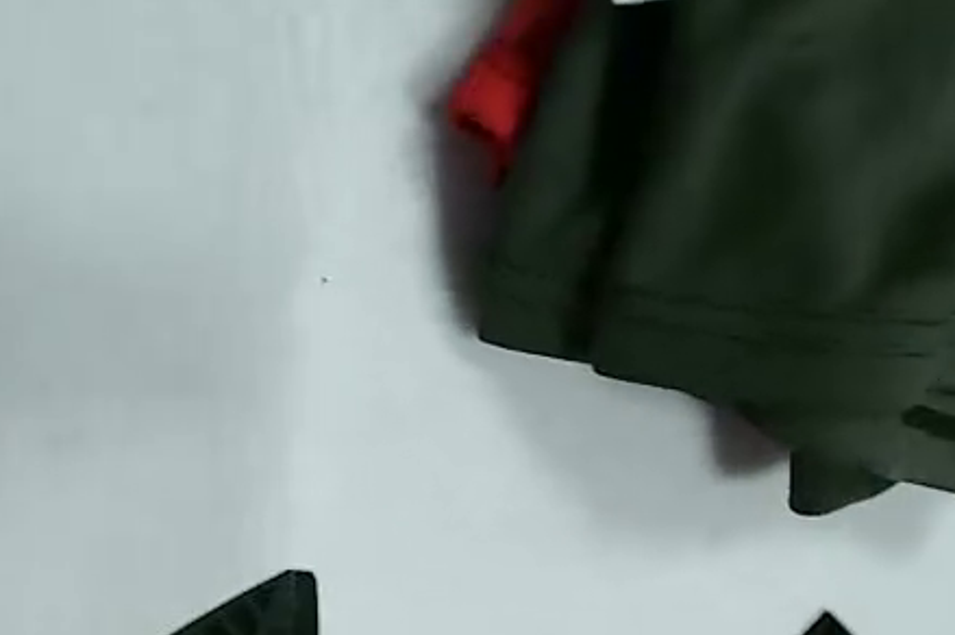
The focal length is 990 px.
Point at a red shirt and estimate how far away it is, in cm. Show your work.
Pixel: (510, 61)
Edge pixels: (490, 36), (549, 64)
Size in the image = √((549 - 490)² + (64 - 36)²) = 65 px
Real size ≈ 1.3 cm
Distance from the camera = focal length · real size / size in the image = 990 · 1.3 / 65 = 19.8 cm
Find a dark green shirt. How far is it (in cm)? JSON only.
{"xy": [782, 162], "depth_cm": 18.1}
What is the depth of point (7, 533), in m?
0.202
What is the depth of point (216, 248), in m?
0.204
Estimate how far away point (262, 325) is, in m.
0.208
